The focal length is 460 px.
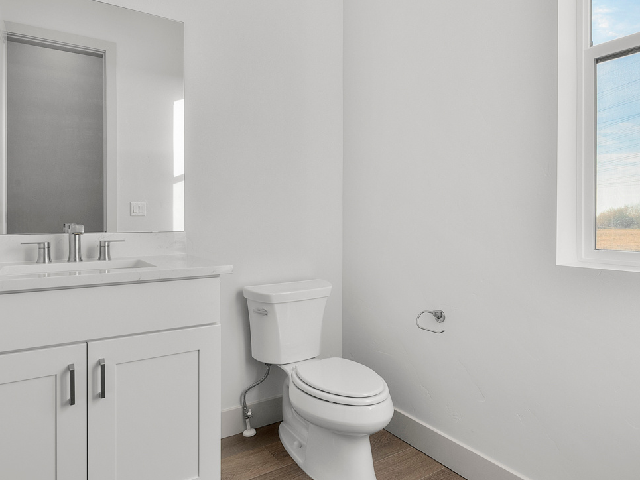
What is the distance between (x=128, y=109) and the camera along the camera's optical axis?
185 centimetres

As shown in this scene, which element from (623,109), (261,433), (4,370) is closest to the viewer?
(4,370)

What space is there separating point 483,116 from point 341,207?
3.14 feet

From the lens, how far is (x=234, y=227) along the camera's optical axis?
2.14 metres

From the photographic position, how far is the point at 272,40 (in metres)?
2.20

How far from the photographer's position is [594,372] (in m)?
1.42

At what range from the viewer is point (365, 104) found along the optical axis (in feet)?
7.53

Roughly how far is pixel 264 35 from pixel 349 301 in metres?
1.41

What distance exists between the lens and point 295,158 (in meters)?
2.31

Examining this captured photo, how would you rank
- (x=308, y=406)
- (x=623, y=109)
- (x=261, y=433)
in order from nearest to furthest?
(x=623, y=109)
(x=308, y=406)
(x=261, y=433)

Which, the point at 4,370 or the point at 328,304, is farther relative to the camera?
the point at 328,304

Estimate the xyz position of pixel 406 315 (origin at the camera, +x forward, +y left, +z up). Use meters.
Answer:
(2.09, -0.39, -0.34)

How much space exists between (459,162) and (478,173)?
10 centimetres

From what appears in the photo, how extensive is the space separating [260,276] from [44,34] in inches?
52.0

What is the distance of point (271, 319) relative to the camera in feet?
6.67

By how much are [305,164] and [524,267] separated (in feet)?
3.88

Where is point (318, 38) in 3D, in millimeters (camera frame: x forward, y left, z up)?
(2349, 10, 1058)

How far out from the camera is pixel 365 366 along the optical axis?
2079 millimetres

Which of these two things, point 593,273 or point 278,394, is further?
point 278,394

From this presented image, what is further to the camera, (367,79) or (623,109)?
(367,79)

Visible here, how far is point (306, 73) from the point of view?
2.32 meters

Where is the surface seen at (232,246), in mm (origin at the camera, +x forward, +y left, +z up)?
(2139, 409, -29)

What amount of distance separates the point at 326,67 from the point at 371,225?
2.88 ft
